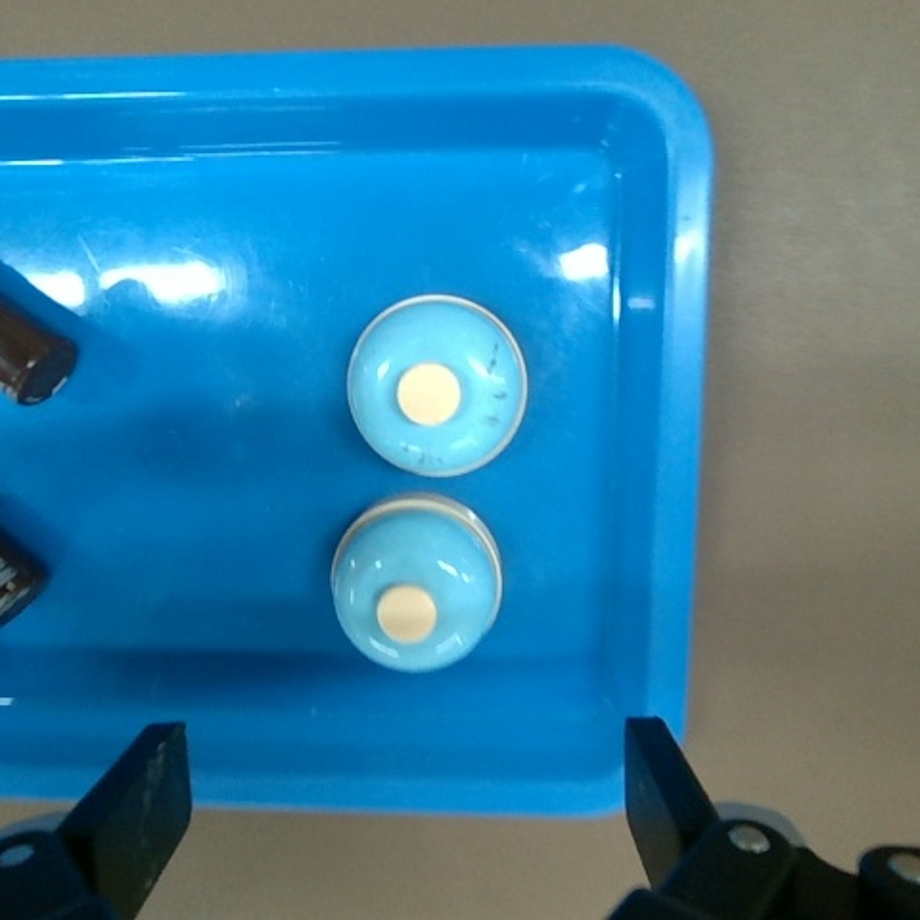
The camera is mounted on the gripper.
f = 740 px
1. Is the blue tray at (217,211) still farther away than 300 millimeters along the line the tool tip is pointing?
No.
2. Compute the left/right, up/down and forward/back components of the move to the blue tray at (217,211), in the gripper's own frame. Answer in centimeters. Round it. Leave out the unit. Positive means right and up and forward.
[-7, 14, 12]
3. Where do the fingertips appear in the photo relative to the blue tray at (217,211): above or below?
Below.
